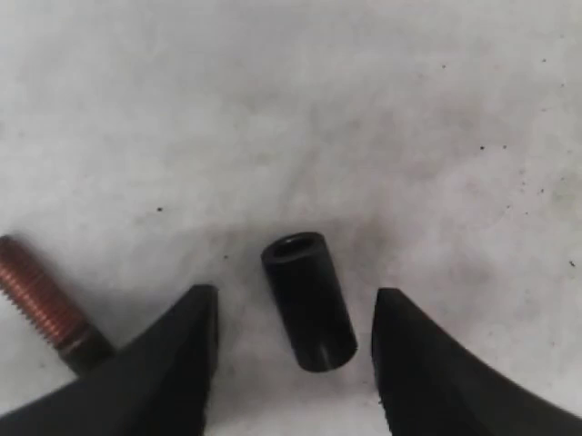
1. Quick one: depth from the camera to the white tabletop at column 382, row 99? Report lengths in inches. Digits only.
5.0
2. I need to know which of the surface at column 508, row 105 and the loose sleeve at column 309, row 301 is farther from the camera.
surface at column 508, row 105
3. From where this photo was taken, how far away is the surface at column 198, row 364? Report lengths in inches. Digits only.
3.9
